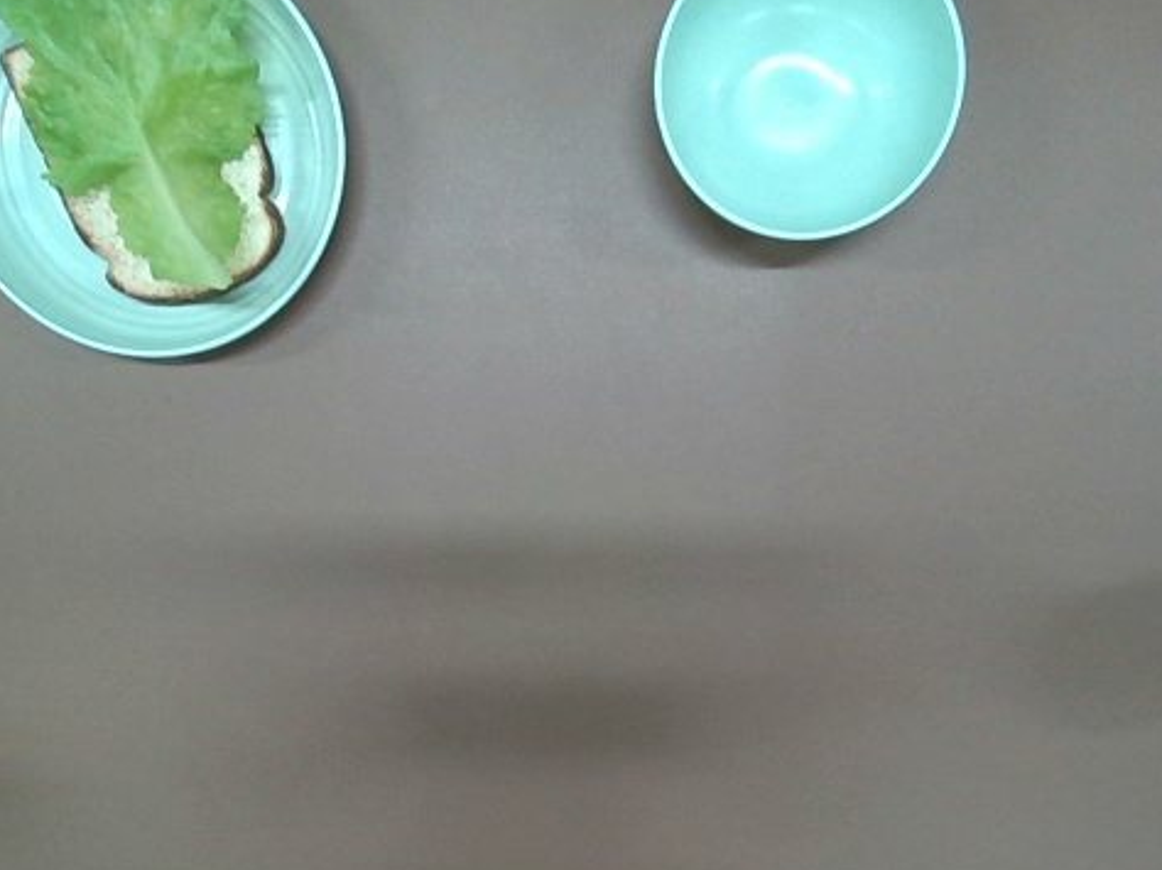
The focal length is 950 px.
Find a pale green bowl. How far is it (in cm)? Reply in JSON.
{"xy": [807, 91], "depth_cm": 44.9}
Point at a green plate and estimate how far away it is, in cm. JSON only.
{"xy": [295, 84], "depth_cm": 45.8}
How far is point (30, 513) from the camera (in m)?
0.51
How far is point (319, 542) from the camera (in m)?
0.51
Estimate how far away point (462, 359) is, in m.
0.49
